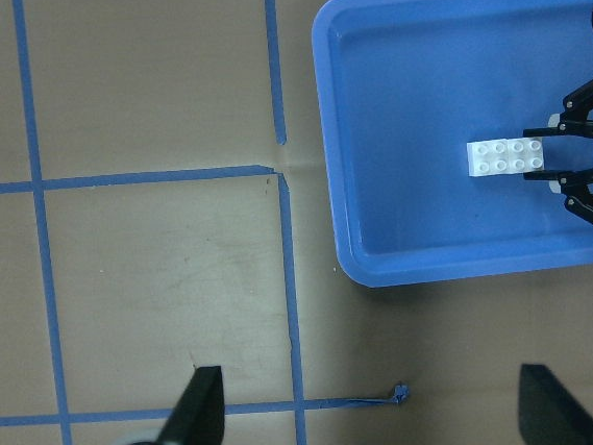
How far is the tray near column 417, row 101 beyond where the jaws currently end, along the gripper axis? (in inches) It's 12.5 in.
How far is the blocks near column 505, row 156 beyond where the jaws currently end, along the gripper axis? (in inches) It's 11.7 in.
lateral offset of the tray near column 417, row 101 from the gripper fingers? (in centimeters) For the tray near column 417, row 101: 6.3 cm to the right.
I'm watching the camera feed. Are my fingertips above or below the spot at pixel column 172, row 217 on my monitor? The fingertips appear below the spot at pixel column 172, row 217 in the shot.
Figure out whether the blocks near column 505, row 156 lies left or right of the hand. right
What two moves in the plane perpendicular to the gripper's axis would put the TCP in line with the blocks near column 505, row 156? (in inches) To center the blocks near column 505, row 156 on the tool axis, the gripper moves 5.6 in to the right and 2.4 in up.
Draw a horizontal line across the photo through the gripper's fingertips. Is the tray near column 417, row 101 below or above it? In the photo, the tray near column 417, row 101 is above the gripper's fingertips.
